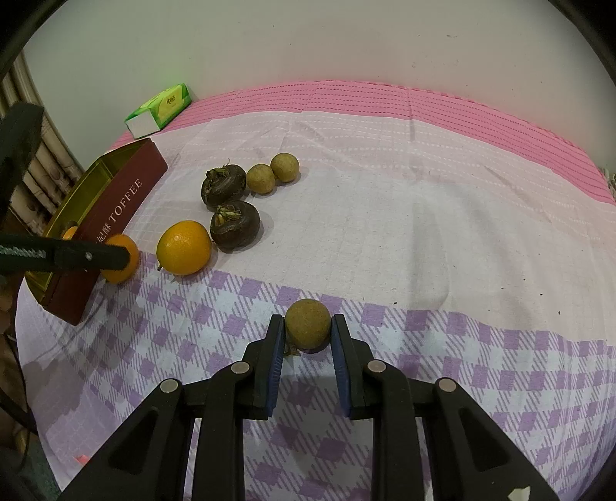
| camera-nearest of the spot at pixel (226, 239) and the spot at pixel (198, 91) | The spot at pixel (226, 239). |
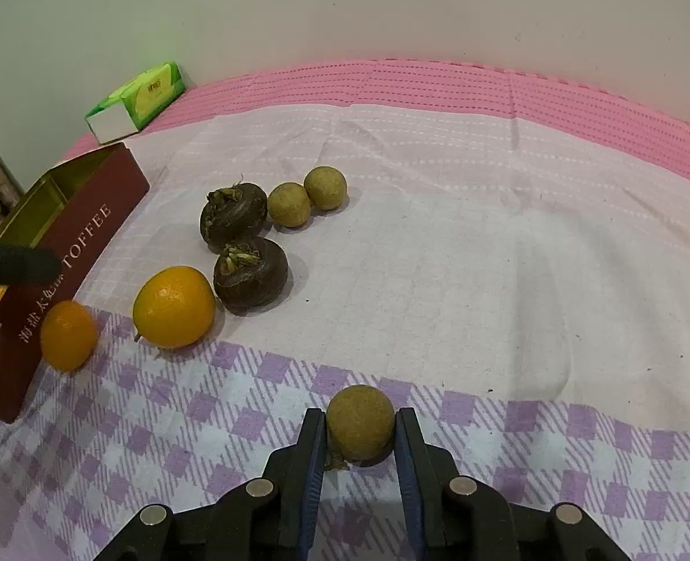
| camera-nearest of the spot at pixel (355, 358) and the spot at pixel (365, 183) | The spot at pixel (355, 358). |
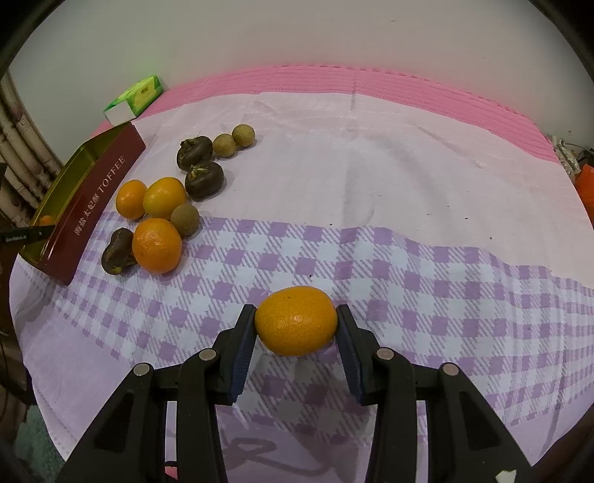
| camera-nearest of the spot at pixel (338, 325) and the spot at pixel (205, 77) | The spot at pixel (338, 325). |
